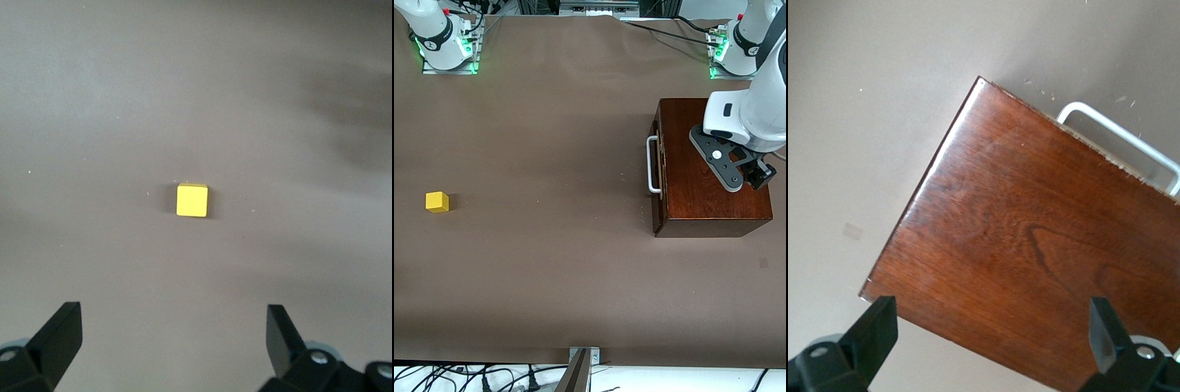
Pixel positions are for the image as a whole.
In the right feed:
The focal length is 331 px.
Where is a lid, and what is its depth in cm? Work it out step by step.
Location: (1054, 248)
Edge pixels: (1004, 366), (1116, 165)
Apparent size = √((1116 - 1004)² + (366 - 165)²) = 230 px
Actual size ≈ 25.2 cm
Depth = focal length × actual size / apparent size = 331 × 25.2 / 230 = 36.3 cm
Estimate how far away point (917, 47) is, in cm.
47.6
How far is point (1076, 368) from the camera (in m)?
0.38
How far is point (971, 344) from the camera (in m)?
0.36
